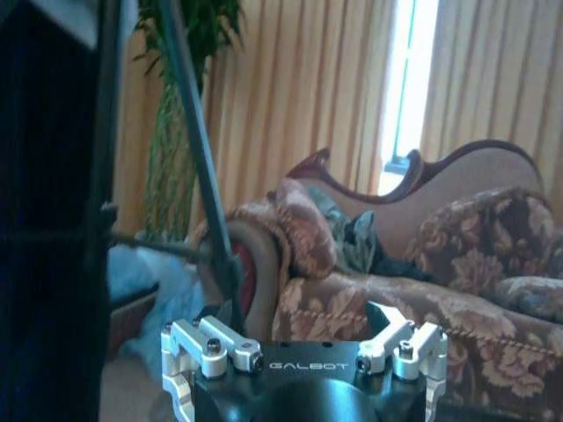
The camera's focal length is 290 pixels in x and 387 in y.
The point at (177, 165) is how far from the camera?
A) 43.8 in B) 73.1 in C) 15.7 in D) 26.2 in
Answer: B
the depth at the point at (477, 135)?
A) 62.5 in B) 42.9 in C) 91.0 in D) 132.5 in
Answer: C
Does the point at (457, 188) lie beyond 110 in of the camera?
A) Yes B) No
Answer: B
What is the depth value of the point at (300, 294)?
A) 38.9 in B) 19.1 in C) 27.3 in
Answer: A
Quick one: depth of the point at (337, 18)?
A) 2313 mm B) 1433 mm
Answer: A
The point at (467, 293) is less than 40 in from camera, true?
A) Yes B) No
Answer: B
